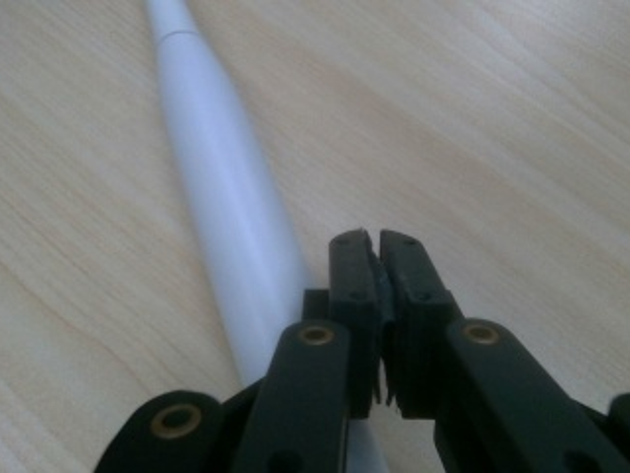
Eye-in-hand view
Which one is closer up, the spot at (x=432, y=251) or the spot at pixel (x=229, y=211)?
spot at pixel (x=229, y=211)

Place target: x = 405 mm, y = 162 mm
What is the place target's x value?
The place target's x value is 405 mm.

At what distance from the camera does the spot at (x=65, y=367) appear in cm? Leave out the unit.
12.1

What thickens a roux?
Flour

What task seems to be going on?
The gripper seems to be positioned to pick up the object lying on the table.

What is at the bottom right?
Part of a black robotic gripper

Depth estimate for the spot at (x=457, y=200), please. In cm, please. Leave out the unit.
14.0

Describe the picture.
A black gripper with closed jaws is over a smooth, tapered white object lying on a light wood-grain surface.

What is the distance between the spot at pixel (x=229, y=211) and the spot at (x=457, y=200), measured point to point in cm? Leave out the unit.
7.8

